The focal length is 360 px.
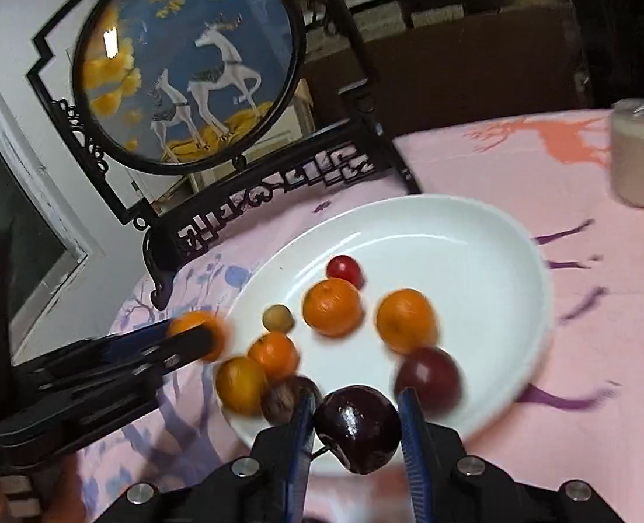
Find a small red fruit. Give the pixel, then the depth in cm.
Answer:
(344,270), 29.3 cm

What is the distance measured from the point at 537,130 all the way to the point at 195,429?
531mm

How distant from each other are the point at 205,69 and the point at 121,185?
3.620 ft

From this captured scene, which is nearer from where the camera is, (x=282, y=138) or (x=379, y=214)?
(x=379, y=214)

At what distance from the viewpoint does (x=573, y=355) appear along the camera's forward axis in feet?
0.573

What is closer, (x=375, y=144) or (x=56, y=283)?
(x=375, y=144)

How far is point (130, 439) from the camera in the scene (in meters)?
0.296

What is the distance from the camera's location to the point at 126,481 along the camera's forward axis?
0.834ft

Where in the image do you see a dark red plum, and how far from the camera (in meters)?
(358, 425), 0.106 meters

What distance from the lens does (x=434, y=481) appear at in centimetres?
6.7

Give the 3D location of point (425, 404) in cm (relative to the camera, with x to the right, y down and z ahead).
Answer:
(5.4, 7.4, 17.2)

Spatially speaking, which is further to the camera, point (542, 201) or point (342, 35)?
point (342, 35)

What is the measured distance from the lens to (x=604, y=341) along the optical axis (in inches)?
6.67

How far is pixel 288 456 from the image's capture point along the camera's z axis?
80mm

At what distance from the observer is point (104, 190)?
0.450 meters

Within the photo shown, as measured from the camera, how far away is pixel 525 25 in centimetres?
70.9

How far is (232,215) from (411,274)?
0.298 metres

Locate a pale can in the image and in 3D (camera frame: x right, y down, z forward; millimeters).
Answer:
(640, 154), at (261, -103, 204)

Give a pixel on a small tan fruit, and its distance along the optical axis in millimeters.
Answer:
[277,317], 292 millimeters

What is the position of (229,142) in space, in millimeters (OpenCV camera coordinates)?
(-120, -154, 433)

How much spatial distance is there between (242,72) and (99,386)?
38.5 centimetres
